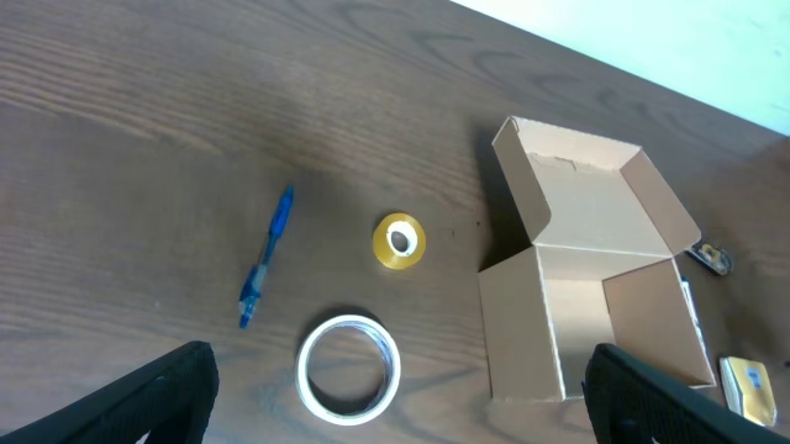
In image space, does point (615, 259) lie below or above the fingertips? above
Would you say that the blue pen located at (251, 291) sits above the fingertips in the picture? yes
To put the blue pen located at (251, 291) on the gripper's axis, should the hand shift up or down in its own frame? down
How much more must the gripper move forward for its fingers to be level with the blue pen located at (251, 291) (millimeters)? 218 mm
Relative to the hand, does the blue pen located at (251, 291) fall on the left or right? left
